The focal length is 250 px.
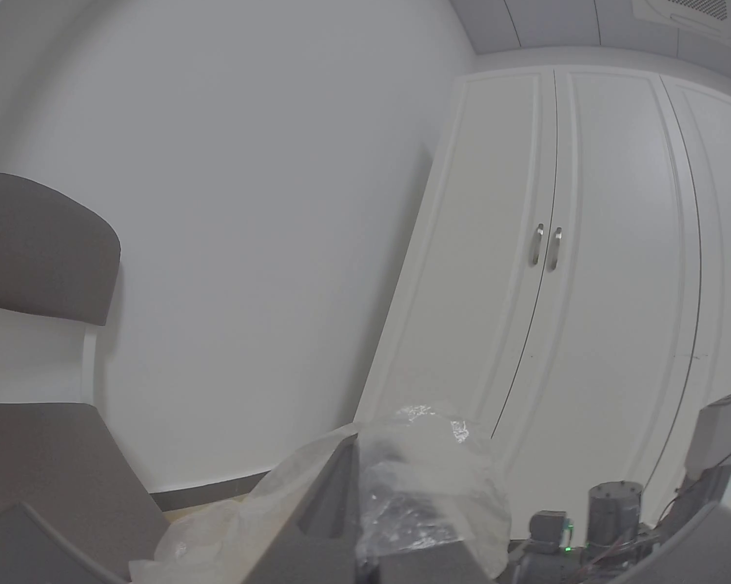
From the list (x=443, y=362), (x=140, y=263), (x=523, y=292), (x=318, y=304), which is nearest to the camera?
(x=140, y=263)

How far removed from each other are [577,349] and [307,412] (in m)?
0.872

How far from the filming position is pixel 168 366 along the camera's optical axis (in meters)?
0.492

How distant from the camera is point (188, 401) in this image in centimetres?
53.6

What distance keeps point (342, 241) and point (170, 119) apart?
600 mm

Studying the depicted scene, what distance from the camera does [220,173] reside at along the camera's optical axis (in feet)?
1.690

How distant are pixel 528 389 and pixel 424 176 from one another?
3.311ft

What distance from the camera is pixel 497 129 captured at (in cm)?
67.8

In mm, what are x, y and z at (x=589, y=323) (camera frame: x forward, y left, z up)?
(438, -494, -60)

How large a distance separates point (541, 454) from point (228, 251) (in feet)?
2.880

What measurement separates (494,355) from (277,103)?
85.9cm

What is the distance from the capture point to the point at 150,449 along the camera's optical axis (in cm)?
45.3

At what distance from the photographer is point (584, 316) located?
0.447 m

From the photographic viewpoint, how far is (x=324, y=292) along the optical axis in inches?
32.81

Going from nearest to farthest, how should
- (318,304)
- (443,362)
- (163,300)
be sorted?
(163,300)
(443,362)
(318,304)

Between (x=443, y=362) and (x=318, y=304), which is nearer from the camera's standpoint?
(x=443, y=362)

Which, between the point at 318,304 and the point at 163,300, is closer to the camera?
the point at 163,300

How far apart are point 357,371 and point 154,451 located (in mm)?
794

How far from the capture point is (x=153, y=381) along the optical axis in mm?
464

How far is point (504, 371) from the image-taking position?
20.72 inches

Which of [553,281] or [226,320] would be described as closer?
[553,281]

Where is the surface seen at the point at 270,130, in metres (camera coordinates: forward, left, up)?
(0.581, 0.247, 0.429)

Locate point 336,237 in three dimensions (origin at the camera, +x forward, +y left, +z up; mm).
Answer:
(826, 95, 182)
